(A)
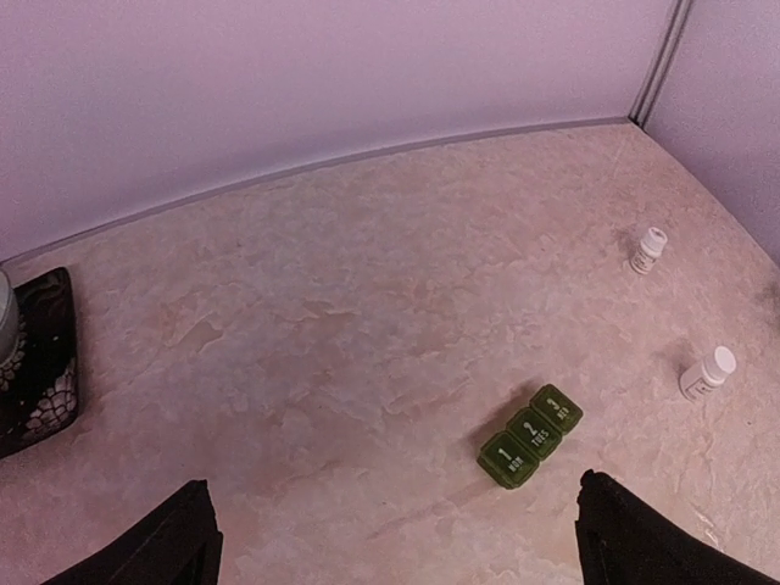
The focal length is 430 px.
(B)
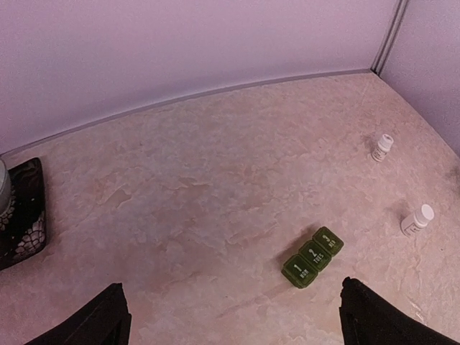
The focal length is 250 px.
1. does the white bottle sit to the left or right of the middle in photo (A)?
right
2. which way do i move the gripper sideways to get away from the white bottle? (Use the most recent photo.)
left
